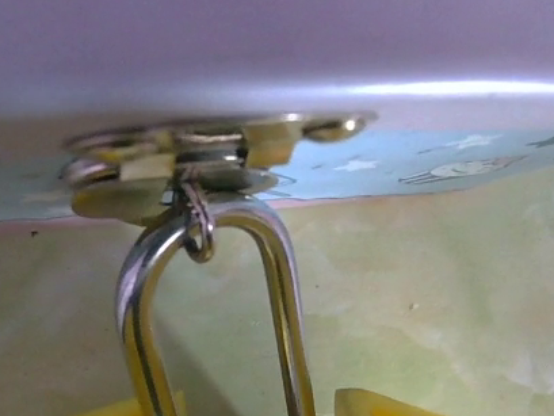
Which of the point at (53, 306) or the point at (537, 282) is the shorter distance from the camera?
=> The point at (53, 306)
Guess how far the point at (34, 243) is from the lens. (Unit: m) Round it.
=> Roughly 0.09 meters
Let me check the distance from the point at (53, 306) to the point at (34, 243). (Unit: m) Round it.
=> Roughly 0.01 meters
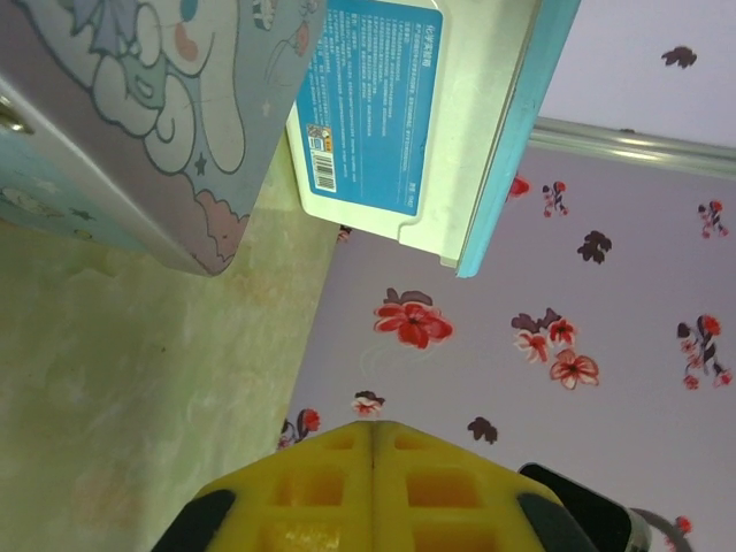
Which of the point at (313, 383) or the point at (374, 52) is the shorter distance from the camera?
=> The point at (374, 52)
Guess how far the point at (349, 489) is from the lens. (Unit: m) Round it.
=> Roughly 0.06 meters
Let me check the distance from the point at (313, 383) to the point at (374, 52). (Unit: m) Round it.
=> Roughly 0.49 meters
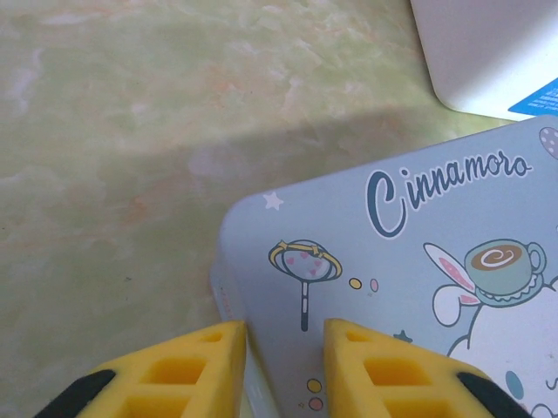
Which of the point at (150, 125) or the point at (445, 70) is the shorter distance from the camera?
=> The point at (150, 125)
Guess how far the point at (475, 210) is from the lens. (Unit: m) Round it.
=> Roughly 0.12 meters
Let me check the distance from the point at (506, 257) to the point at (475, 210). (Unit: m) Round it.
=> Roughly 0.02 meters
